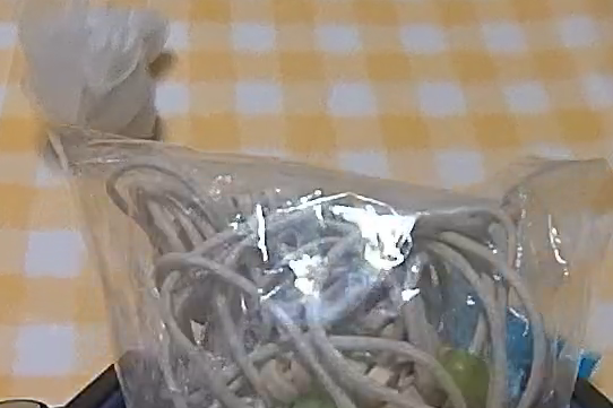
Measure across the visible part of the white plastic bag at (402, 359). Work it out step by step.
Actual size: about 7.4 cm
Edges: (115, 343), (576, 370)
Size in pixels = sqrt((576 - 115)^2 + (370 - 343)^2) = 462 px
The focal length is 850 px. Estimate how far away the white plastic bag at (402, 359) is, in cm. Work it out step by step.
Depth = focal length * actual size / size in pixels = 850 * 7.4 / 462 = 13.6 cm
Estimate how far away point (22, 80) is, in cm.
34.1
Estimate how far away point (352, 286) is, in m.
0.130
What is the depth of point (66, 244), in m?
0.290
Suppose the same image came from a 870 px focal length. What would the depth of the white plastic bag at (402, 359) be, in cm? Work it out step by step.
Depth = focal length * actual size / size in pixels = 870 * 7.4 / 462 = 13.9 cm
